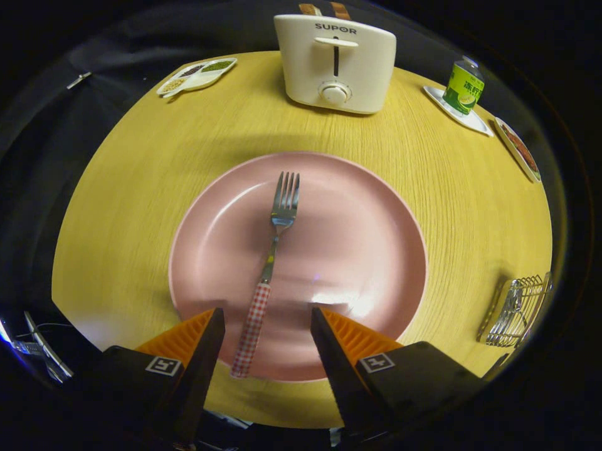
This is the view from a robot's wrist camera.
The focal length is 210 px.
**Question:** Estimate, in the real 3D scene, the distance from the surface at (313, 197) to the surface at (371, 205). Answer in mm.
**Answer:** 53

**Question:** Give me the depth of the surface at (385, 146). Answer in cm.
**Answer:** 21.2

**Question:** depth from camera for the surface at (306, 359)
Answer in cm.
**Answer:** 13.2

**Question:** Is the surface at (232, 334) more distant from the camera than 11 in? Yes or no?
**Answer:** No.

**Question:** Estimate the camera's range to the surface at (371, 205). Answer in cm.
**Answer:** 17.7

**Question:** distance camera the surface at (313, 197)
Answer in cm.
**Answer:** 18.2

